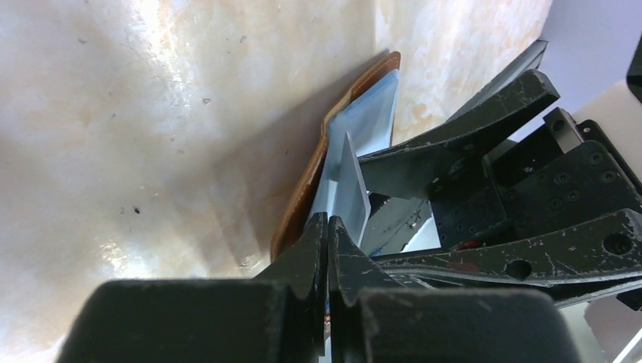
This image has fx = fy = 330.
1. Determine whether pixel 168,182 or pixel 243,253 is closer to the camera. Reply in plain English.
I'd say pixel 168,182.
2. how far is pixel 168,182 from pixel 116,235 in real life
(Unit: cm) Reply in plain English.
It comes to 2.7 cm.
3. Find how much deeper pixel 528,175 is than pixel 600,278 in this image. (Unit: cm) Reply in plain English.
My estimate is 6.7 cm.
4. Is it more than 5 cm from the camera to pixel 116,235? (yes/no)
Yes
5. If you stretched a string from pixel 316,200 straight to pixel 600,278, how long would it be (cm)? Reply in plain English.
It's about 12.6 cm.
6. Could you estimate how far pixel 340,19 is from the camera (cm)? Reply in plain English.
It's 16.6 cm away.
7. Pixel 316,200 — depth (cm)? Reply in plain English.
Estimated at 18.3 cm.
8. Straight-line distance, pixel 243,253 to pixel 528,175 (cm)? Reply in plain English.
About 16.6 cm, straight-line.
